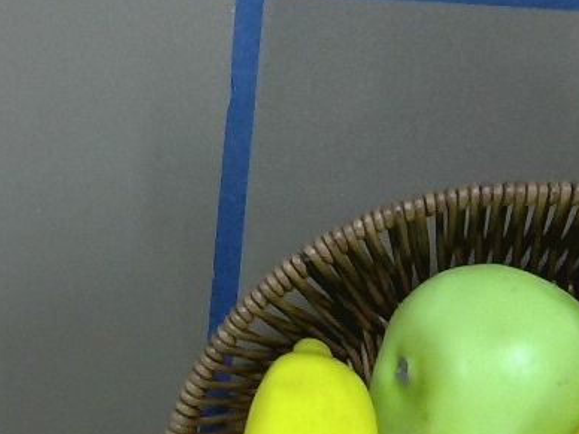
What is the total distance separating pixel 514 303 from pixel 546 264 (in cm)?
5.2

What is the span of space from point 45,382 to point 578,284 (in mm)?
195

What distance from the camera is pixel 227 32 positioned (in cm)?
24.7

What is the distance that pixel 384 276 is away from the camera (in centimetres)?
22.8

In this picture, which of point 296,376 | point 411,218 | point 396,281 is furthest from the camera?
point 396,281

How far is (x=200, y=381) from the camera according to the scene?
0.700 ft

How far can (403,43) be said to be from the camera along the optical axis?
24.7 cm

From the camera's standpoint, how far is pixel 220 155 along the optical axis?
0.251m

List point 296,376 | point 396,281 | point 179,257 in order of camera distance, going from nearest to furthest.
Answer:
point 296,376, point 396,281, point 179,257

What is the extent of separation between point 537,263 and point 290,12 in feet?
0.397

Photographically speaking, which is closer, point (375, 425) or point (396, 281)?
point (375, 425)

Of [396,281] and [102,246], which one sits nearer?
[396,281]

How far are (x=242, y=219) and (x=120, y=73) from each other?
70mm

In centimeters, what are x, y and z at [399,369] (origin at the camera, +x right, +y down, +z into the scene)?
(3.1, 4.3, 20.0)

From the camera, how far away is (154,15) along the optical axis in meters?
0.247

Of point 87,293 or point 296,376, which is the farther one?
point 87,293

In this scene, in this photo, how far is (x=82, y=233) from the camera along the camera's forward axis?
253 millimetres

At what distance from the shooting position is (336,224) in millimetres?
252

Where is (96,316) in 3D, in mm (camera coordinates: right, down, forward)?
(-73, 38, 255)

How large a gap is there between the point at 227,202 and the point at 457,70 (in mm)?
94

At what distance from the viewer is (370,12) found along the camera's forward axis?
0.246 metres

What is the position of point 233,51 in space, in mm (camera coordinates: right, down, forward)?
(-20, -60, 248)

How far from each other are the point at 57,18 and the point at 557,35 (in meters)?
0.179
